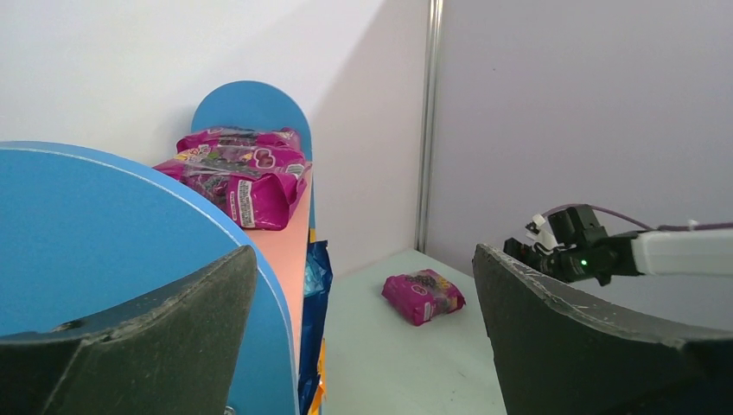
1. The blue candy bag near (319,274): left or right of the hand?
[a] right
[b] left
b
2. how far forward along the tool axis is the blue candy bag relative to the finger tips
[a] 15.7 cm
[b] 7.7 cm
a
